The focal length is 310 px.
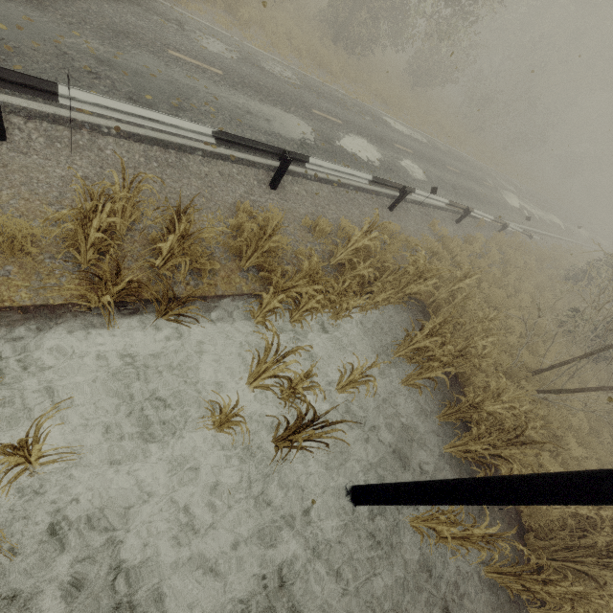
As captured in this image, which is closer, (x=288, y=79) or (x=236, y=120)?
(x=236, y=120)

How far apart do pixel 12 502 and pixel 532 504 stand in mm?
5297

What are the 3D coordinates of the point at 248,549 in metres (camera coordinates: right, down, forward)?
(-0.76, 3.17, 4.01)

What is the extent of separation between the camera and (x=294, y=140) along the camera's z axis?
9484mm

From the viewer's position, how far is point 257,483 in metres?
4.47

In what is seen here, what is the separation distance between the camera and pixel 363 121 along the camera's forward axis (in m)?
14.0

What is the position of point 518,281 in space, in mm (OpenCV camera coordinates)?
(9350, -1119, 13508)

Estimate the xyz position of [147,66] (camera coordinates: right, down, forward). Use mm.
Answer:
(-3823, -5752, 7348)

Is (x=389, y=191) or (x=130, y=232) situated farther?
(x=389, y=191)

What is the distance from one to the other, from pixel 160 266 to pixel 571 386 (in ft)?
43.7

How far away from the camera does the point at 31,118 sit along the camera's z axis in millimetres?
5191

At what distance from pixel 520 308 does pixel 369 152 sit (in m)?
8.72

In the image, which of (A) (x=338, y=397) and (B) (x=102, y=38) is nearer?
(A) (x=338, y=397)

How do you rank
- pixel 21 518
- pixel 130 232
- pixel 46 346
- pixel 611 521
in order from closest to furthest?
1. pixel 21 518
2. pixel 46 346
3. pixel 130 232
4. pixel 611 521

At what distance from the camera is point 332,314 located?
6.71 meters

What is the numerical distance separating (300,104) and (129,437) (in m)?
11.6

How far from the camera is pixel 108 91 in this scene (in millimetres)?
6301

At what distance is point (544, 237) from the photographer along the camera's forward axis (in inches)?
907

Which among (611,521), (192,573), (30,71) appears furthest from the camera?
(611,521)

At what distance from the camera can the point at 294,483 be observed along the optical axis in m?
4.72

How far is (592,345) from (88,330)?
1748 centimetres

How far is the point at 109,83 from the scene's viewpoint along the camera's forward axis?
6.42m
